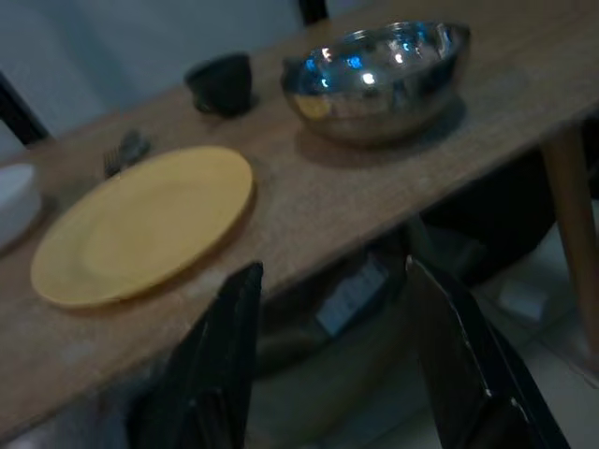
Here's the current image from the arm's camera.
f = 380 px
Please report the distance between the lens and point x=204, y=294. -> Roughly 10.5 in from the viewpoint.
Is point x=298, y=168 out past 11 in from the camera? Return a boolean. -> True
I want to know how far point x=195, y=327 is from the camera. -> It's about 3.1 in away.
